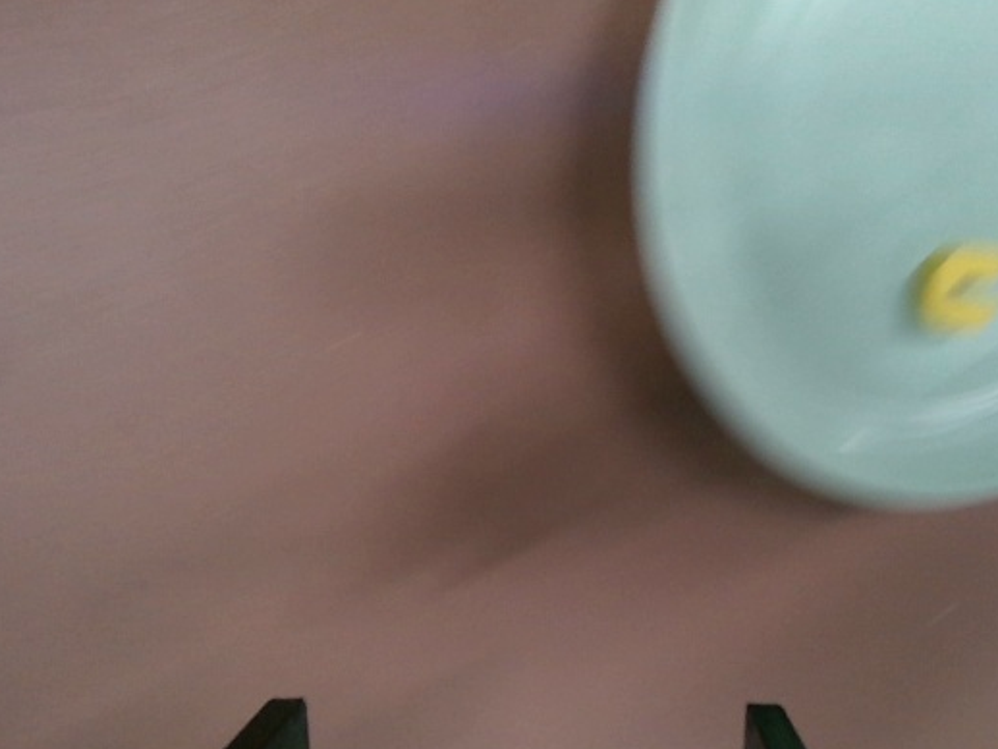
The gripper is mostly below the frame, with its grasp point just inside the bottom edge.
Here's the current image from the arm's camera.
<question>Say the move that gets the fingers lined up with the green plate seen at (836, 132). Give it in millimeters. No need to be exact.</question>
<answer>right by 79 mm and up by 139 mm</answer>
<question>How far away along the pointing direction is the green plate from the gripper fingertips? Give it in millimeters. No need to be exact.</question>
<answer>50 mm</answer>
